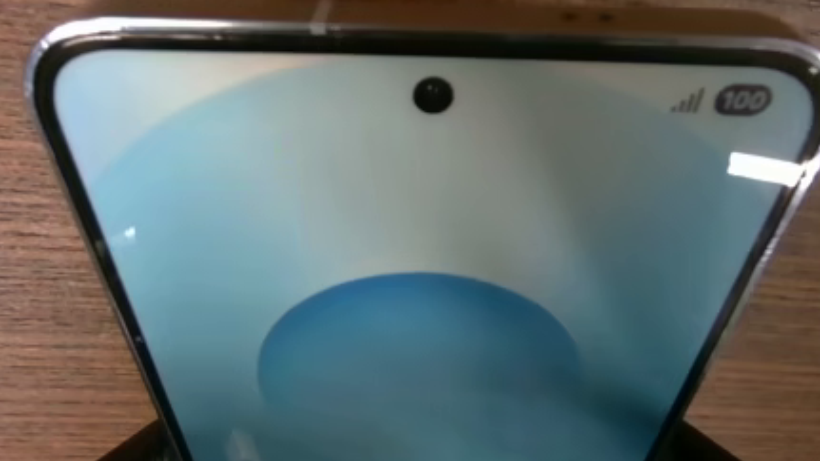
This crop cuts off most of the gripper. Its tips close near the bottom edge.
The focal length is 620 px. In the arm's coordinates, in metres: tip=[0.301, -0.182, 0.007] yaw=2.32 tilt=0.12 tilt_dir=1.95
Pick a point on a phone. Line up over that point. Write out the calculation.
Phone: pixel (434, 208)
Where the gripper would land: (409, 449)
Offset right in the picture ≈ 0.001 m
Offset up in the picture ≈ 0.048 m
Picture right, in the arm's axes = (cos(yaw), sin(yaw)) = (cos(2.32), sin(2.32)) = (-0.681, 0.732)
Picture up, in the arm's axes = (-sin(yaw), cos(yaw)) = (-0.732, -0.681)
Move = offset right · picture right + offset up · picture up = 0.001 · (-0.681, 0.732) + 0.048 · (-0.732, -0.681) = (-0.036, -0.032) m
New position = tip + move = (0.301, -0.182) + (-0.036, -0.032) = (0.265, -0.214) m
Length of the move = √((-0.036)² + (-0.032)²) = 0.048 m
Lined up before moving (within 0.02 m)? 0.048 ≥ 0.02, so no
